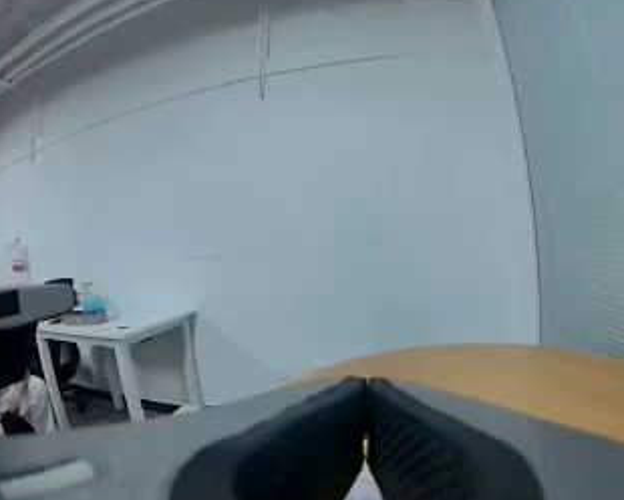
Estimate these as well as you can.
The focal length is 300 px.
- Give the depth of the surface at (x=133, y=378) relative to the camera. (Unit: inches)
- 54.7in
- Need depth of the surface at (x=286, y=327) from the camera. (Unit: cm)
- 172.3cm
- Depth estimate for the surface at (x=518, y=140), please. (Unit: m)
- 1.104m
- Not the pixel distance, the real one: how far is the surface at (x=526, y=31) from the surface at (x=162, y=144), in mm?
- 2147mm
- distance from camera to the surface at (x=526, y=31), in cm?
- 86.2cm
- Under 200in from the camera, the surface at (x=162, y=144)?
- Yes
